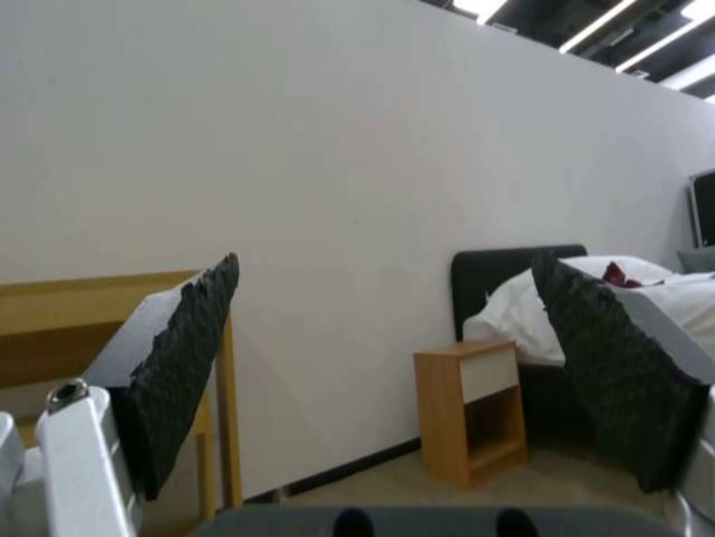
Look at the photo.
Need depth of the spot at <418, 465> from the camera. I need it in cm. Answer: 183.3 centimetres
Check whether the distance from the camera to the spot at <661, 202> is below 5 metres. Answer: yep
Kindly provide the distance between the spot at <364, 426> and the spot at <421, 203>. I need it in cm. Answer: 100.5 centimetres
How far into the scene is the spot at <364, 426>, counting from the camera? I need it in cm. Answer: 188.6 centimetres
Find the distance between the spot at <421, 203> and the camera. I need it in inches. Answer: 85.5 inches
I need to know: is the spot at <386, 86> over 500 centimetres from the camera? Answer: nope
